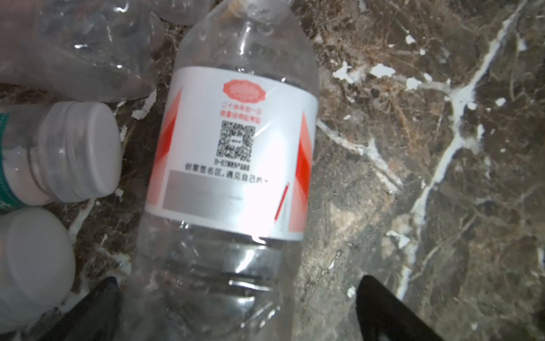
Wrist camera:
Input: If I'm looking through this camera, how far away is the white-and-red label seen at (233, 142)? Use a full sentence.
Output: Seen from the camera, the white-and-red label seen at (233, 142) lies at a depth of 8.4cm.
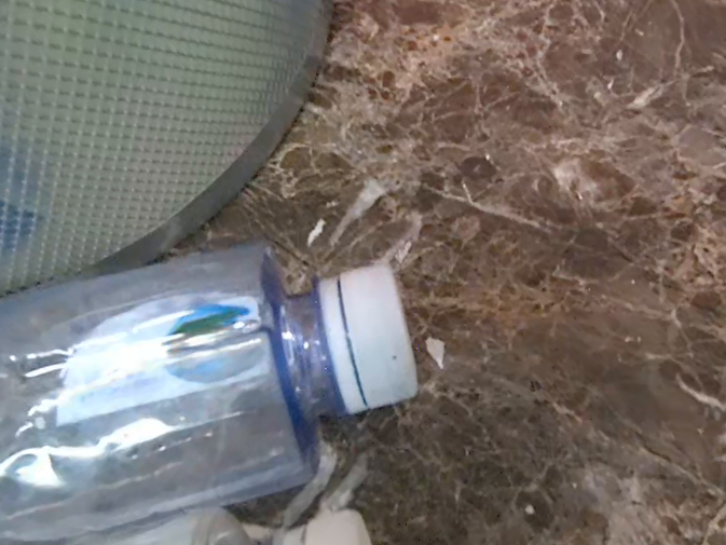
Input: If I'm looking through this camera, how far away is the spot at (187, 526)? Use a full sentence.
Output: Seen from the camera, the spot at (187, 526) lies at a depth of 16.0cm.
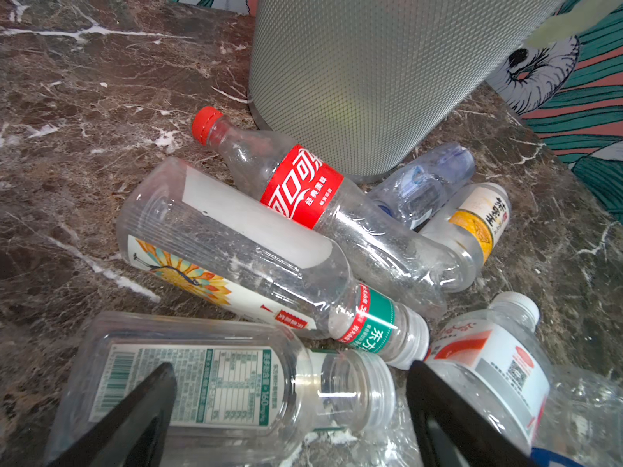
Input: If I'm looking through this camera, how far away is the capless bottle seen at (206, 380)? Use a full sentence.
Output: Seen from the camera, the capless bottle seen at (206, 380) lies at a depth of 11.4cm.
